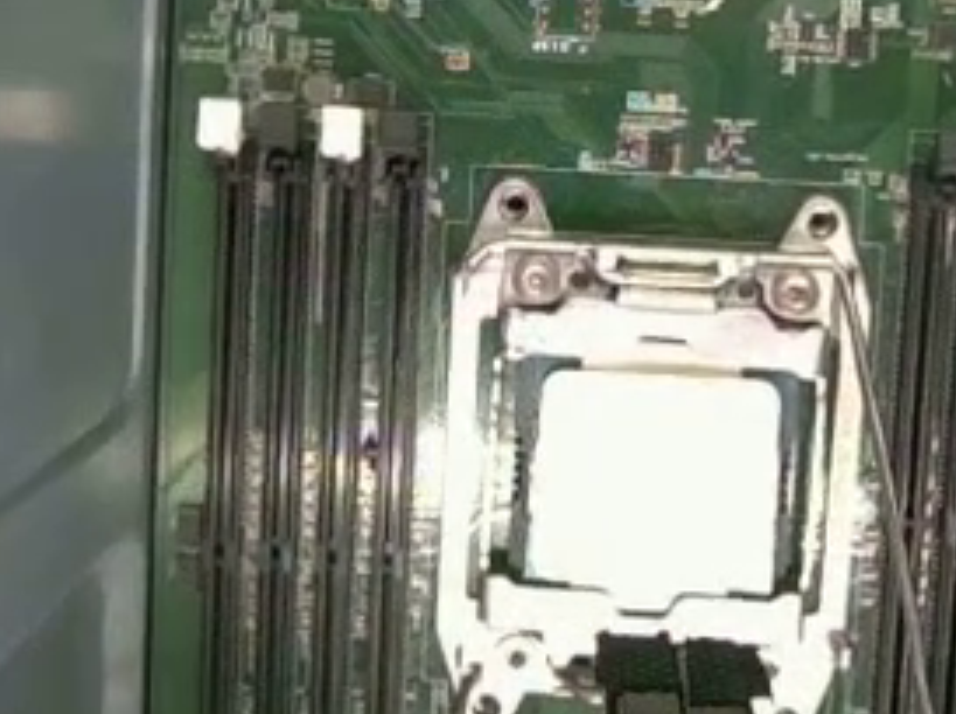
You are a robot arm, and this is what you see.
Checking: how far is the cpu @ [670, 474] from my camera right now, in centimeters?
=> 25.0 centimeters, roughly.
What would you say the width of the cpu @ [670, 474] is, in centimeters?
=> 4.6 centimeters
